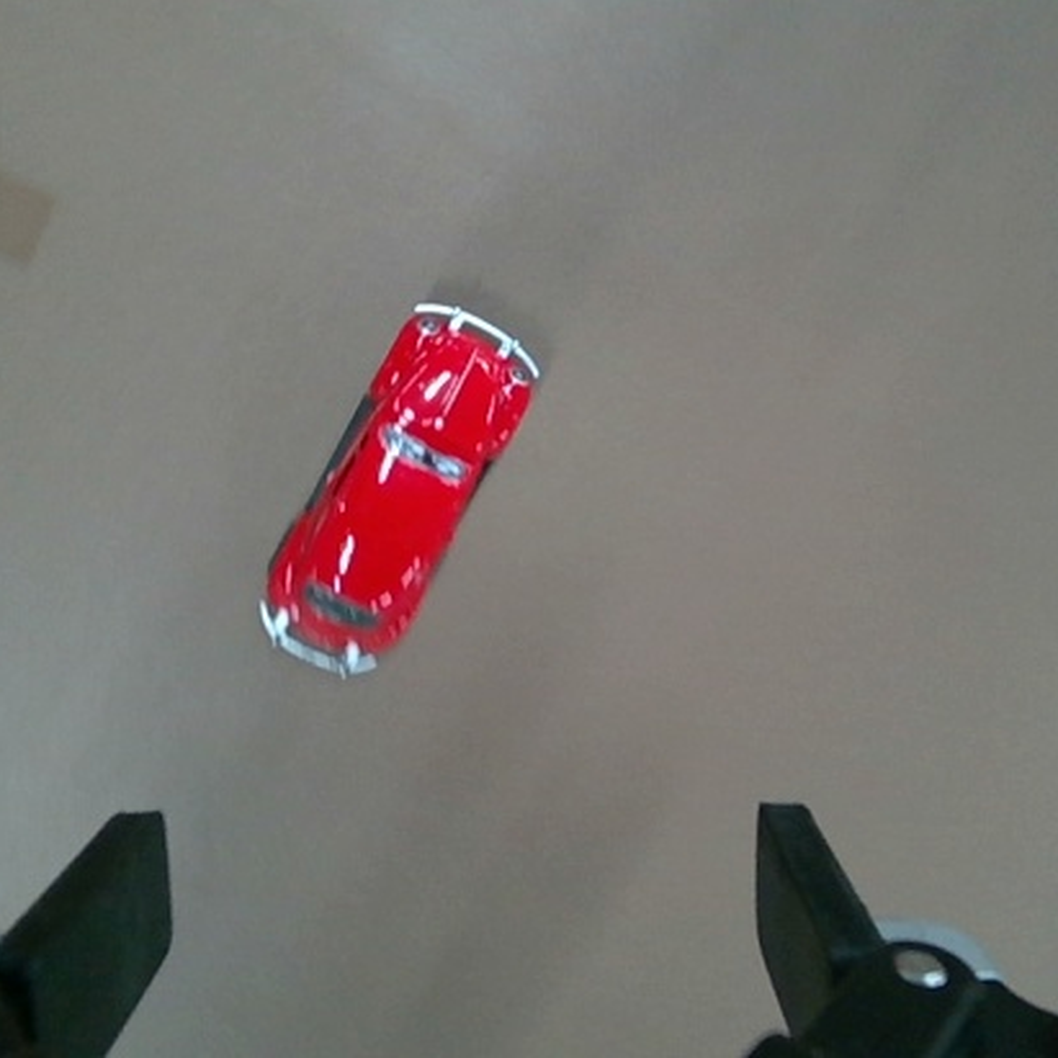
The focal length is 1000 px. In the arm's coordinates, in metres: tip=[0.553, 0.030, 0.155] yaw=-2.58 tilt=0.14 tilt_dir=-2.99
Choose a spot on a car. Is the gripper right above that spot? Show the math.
Car: pixel (353, 567)
Going straight down, the gripper lands at: (435, 571)
Offset right in the image ≈ -0.025 m
Offset up in the image ≈ 0.010 m
Image right, in the arm's axes = (cos(yaw), sin(yaw)) = (cos(-2.58), sin(-2.58)) = (-0.846, -0.533)
Image up, in the arm's axes = (-sin(yaw), cos(yaw)) = (0.533, -0.846)
Move = offset right * image right + offset up * image up = -0.025 * (-0.846, -0.533) + 0.010 * (0.533, -0.846) = (0.026, 0.005) m
Goal = tip + move = (0.553, 0.030) + (0.026, 0.005) = (0.579, 0.035) m
Distance to move = sqrt(0.026^2 + 0.005^2) = 0.026 m
Lined up (within 0.02 m)? 0.026 >= 0.02, so no
